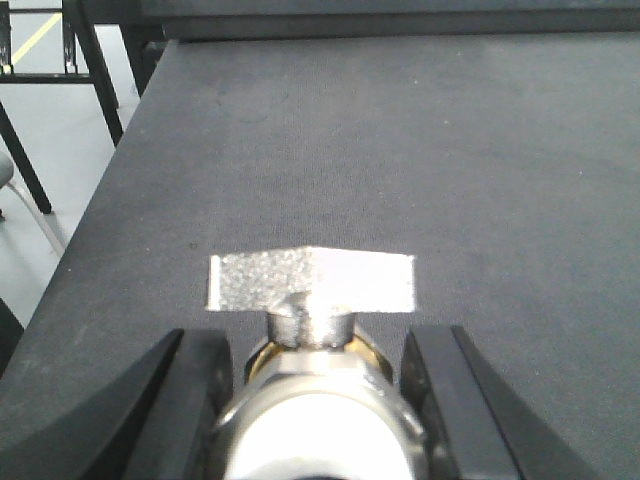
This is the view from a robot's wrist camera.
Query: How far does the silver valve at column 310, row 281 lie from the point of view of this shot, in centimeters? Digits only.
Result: 10.2
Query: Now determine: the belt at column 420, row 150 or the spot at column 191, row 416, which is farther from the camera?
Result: belt at column 420, row 150
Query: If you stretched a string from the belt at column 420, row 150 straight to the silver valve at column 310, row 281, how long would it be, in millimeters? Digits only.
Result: 538
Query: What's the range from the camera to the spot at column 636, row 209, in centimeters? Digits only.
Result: 50.9
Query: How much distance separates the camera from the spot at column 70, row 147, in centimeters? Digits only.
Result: 206.1
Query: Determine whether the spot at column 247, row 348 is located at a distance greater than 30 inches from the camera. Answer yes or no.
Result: no
